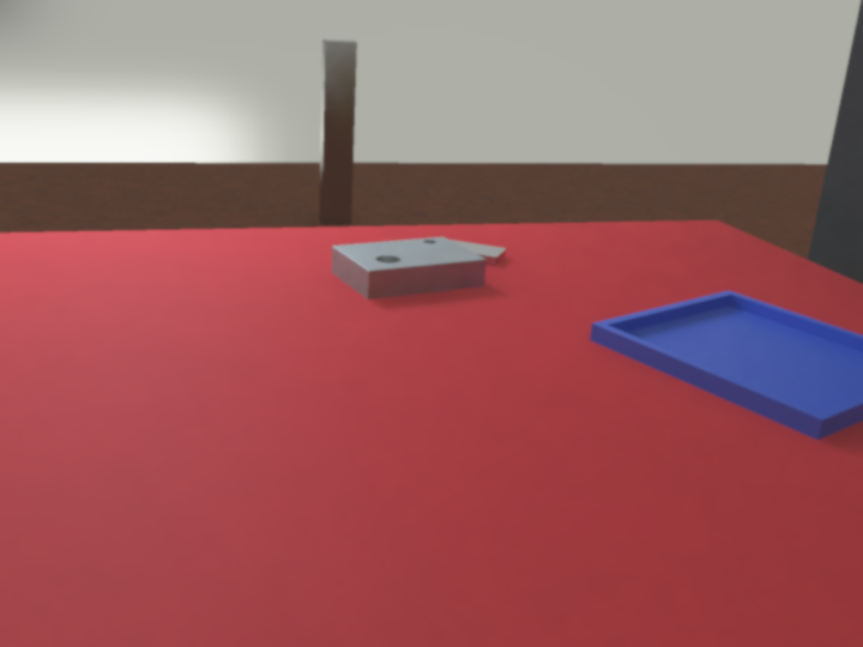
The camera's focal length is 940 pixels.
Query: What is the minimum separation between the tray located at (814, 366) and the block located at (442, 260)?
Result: around 4.8 in
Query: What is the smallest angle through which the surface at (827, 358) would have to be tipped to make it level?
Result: around 0°
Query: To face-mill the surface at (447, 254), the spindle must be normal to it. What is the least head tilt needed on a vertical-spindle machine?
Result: around 0°
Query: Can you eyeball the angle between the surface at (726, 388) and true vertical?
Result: around 1°
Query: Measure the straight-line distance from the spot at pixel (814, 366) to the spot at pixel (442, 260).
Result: around 10.4 in
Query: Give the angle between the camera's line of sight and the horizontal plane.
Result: around 20°
